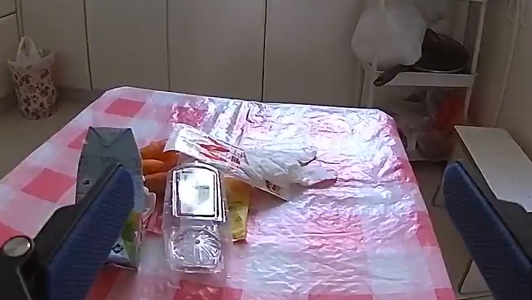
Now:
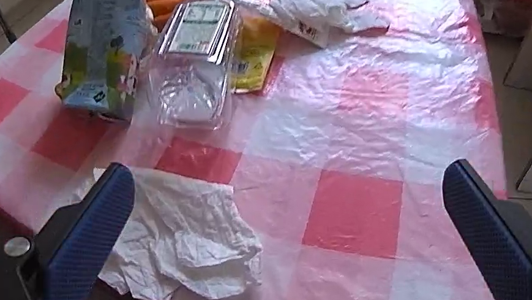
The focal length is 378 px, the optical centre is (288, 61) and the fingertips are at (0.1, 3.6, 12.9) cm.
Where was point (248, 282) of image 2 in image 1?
out of view
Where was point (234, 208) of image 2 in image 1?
out of view
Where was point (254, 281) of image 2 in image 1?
out of view
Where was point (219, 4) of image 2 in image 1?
[206, 171]
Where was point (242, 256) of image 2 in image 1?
out of view
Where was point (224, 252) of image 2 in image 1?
out of view
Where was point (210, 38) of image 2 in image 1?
[209, 201]
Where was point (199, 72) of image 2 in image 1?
[207, 230]
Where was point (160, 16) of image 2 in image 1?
[147, 176]
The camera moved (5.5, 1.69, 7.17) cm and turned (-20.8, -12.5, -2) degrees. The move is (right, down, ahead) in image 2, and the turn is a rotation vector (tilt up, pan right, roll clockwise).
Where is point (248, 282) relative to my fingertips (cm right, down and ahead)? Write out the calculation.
Same point in image 1: out of view, so can't triangulate
Depth by eye ≈ 16.8 cm
Right of the camera ≈ -2.0 cm
Down from the camera ≈ 11.2 cm
Offset = (right, down, depth) − fingertips = (-2.0, 11.2, 16.8) − (0.1, 3.6, 12.9) = (-2.1, 7.6, 3.9) cm
Is that point where the fingertips would close? no
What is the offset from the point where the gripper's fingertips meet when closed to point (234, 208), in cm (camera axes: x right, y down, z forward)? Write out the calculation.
Same point in image 1: out of view, so can't triangulate
Depth by eye ≈ 20.3 cm
Right of the camera ≈ -3.0 cm
Down from the camera ≈ 8.3 cm
Offset = (right, down, depth) − fingertips = (-3.0, 8.3, 20.3) − (0.1, 3.6, 12.9) = (-3.1, 4.7, 7.4) cm
Is that point where the fingertips would close? no
